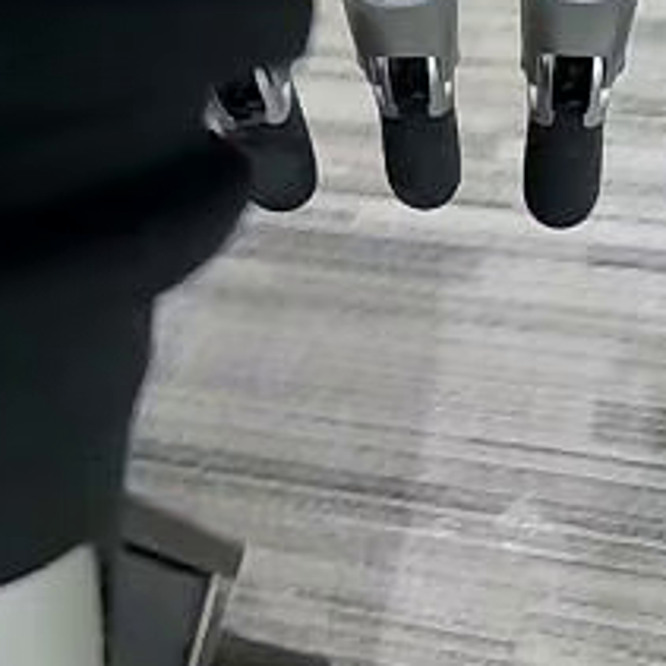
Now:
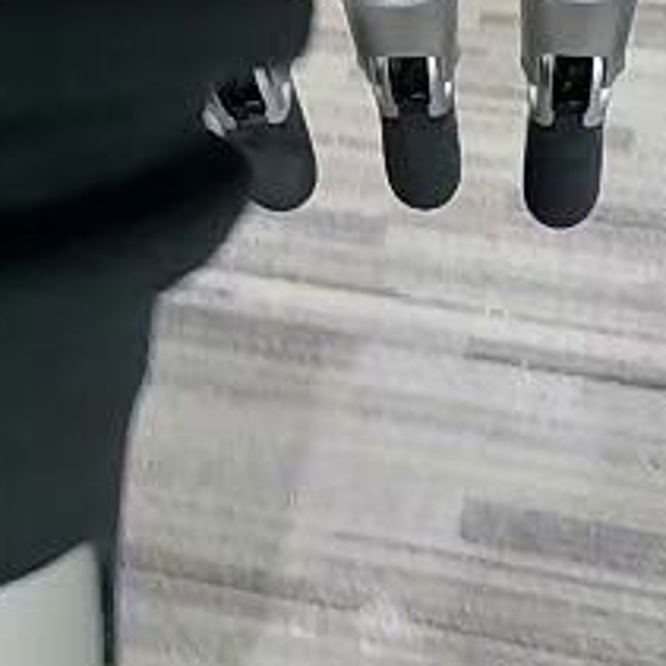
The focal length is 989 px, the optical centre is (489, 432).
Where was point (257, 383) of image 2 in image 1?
[386, 299]
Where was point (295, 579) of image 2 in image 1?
[434, 484]
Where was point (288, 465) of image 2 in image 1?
[422, 376]
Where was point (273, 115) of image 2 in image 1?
on the gripper
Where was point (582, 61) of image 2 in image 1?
on the gripper
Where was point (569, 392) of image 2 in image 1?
out of view
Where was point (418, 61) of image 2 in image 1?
on the gripper
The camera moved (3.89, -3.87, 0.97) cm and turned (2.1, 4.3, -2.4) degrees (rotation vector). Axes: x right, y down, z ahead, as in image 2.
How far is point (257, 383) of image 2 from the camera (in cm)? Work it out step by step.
Match in image 1: (386, 299)
Lens distortion: small
Without the rotation = (386, 299) rotated by (-2.1, -4.3, 2.4) degrees = (316, 329)
Shift in x = 316 - 257 = 59 px
Pixels from centre = 316 - 489 = -173 px
Depth = (focal length * move right - pixels from centre * move ahead) / shift = (989 * 3.89 - (-173) * 0.97) / 59 = (3847.21 - (-167.81)) / 59 = 4015.02 / 59 = 68.1 cm
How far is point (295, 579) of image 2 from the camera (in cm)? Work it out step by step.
Match in image 1: (434, 484)
Lens distortion: small
Without the rotation = (434, 484) rotated by (-2.1, -4.3, 2.4) degrees = (356, 517)
Shift in y = 517 - 579 = -62 px
Pixels from centre = 517 - 432 = 85 px
Depth = (focal length * move down - pixels from centre * move ahead) / shift = (989 * (-3.87) - 85 * 0.97) / (-62) = (-3827.43 - 82.45) / (-62) = -3909.88 / (-62) = 63.1 cm
